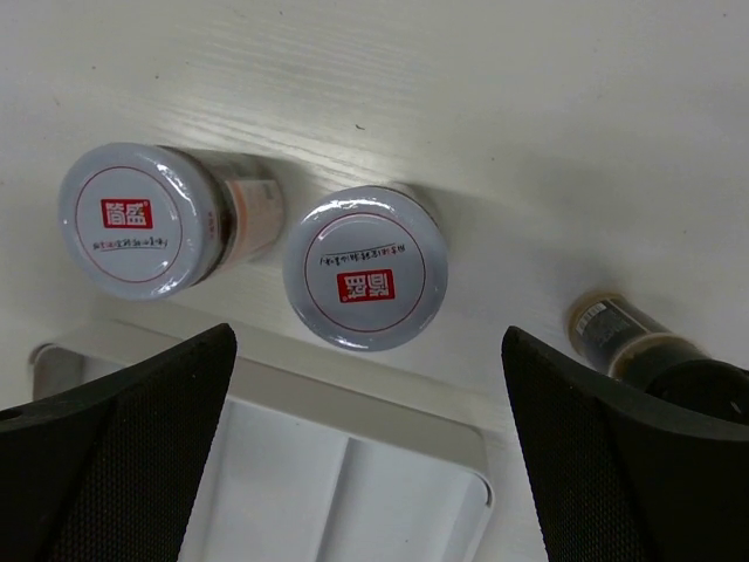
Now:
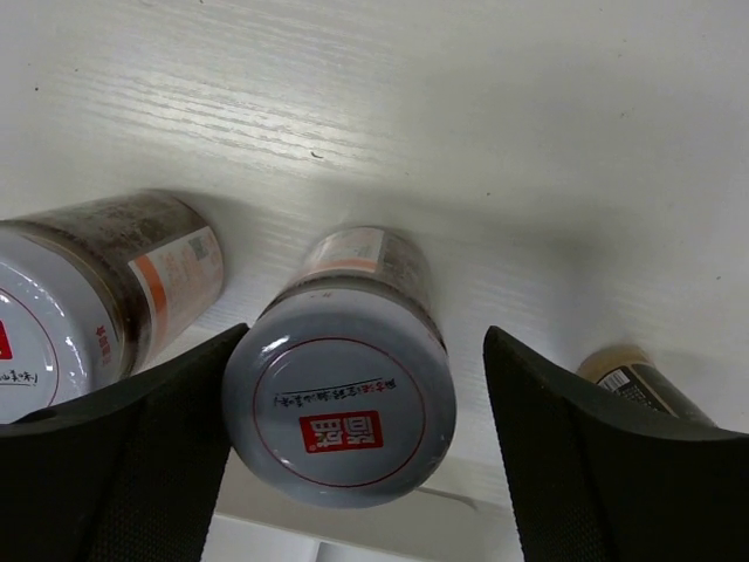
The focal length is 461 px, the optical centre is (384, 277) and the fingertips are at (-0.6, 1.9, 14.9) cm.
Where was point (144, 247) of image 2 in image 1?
[234, 177]
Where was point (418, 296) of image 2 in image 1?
[427, 209]
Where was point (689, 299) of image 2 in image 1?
[661, 249]
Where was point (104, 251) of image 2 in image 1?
[211, 169]
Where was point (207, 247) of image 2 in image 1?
[273, 194]
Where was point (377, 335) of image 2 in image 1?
[394, 212]
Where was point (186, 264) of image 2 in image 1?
[260, 198]
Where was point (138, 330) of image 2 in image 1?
[230, 230]
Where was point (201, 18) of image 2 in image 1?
[281, 25]
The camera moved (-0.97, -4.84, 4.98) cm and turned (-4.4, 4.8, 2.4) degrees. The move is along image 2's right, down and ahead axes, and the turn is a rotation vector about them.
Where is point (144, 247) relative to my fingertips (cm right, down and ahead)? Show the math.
Match in image 1: (234, 177)
Lens distortion: small
Corrected for the turn = (234, 177) rotated by (4.4, -4.8, -2.4) degrees = (181, 143)
Disparity in y = 143 - 247 = -104 px
Pixels from centre = 143 - 277 = -134 px
Depth = (focal length × move down - pixels from centre × move ahead) / disparity = (461 × (-4.84) - (-134) × 4.98) / (-104) = (-2231.24 - (-667.32)) / (-104) = -1563.92 / (-104) = 15.0 cm
Right of the camera = (x - centre x) × depth / focal length = (144 - 384) × 15.0 / 461 = -7.8 cm
Down from the camera = (y - centre y) × depth / focal length = (247 - 277) × 15.0 / 461 = -1.0 cm
From the fingertips = (right, down, depth) - fingertips = (-7.8, -1.0, 15.0) - (-0.6, 1.9, 14.9) = (-7.2, -2.9, 0.1) cm
Would the fingertips close on that exact spot? no
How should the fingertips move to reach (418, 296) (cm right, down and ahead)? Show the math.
Match in image 1: (427, 209)
Lens distortion: small
Corrected for the turn = (427, 209) rotated by (4.4, -4.8, -2.4) degrees = (385, 172)
Disparity in y = 172 - 296 = -124 px
Pixels from centre = 172 - 277 = -105 px
Depth = (focal length × move down - pixels from centre × move ahead) / disparity = (461 × (-4.84) - (-105) × 4.98) / (-124) = (-2231.24 - (-522.9)) / (-124) = -1708.34 / (-124) = 13.8 cm
Right of the camera = (x - centre x) × depth / focal length = (418 - 384) × 13.8 / 461 = 1.0 cm
Down from the camera = (y - centre y) × depth / focal length = (296 - 277) × 13.8 / 461 = 0.6 cm
From the fingertips = (right, down, depth) - fingertips = (1.0, 0.6, 13.8) - (-0.6, 1.9, 14.9) = (1.6, -1.3, -1.1) cm
Would the fingertips close on that exact spot? maybe
